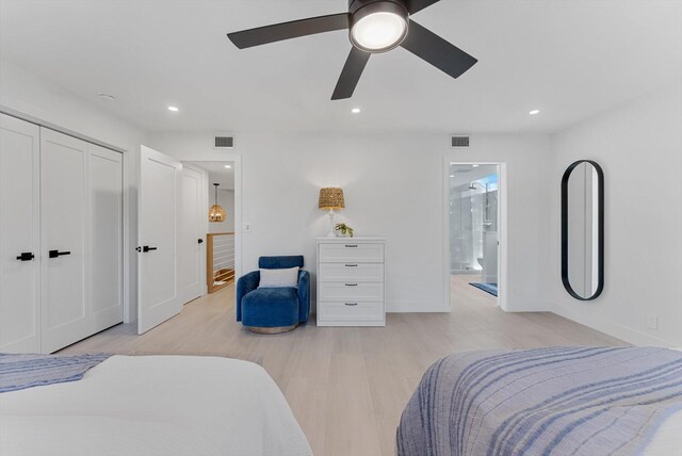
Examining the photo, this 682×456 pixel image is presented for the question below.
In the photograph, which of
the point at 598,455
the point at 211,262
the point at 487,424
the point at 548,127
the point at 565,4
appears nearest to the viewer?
the point at 598,455

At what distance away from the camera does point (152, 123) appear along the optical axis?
3398 mm

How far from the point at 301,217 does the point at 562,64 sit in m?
2.98

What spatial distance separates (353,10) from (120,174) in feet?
11.2

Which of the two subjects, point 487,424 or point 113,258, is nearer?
point 487,424

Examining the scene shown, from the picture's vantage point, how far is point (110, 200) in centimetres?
317

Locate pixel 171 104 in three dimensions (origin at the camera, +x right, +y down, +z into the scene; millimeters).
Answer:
(-1768, -1280, 2902)

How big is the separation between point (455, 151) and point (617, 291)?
7.69ft

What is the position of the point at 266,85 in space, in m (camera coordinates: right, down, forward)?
(-0.67, -1.28, 2.51)

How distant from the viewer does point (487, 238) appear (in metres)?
5.88

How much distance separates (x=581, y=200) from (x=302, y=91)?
3.51 metres

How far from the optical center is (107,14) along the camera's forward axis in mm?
1671

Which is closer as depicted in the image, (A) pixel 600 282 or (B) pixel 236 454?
(B) pixel 236 454

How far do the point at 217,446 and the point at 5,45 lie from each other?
3044mm

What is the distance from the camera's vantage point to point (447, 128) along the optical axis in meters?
3.59

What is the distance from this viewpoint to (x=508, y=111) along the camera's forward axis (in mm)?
3051

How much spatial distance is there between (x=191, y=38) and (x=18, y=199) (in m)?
1.96

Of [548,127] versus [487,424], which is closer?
[487,424]

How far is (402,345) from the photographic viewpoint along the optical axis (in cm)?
269

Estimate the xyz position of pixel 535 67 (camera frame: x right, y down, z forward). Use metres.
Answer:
(1.54, -1.27, 2.21)

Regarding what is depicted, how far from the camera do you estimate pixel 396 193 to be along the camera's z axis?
12.4ft

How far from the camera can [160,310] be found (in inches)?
129

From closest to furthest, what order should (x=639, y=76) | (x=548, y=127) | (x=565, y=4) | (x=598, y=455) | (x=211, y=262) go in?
(x=598, y=455) → (x=565, y=4) → (x=639, y=76) → (x=548, y=127) → (x=211, y=262)
